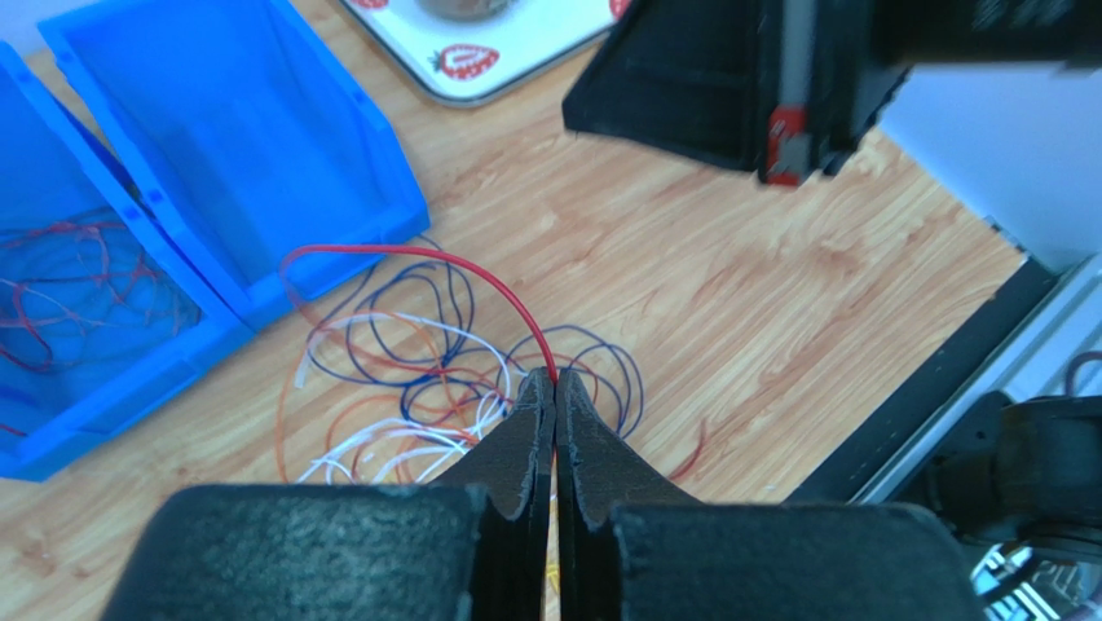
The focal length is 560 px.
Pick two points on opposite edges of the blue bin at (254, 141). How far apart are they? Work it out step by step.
Physical size ~ 15.2 cm
Edge pixels: (137, 186), (337, 61)
Apparent size = sqrt((337 - 137)**2 + (186 - 61)**2) = 236 px
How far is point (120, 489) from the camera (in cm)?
37.4
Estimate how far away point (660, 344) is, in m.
0.455
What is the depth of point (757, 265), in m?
0.493
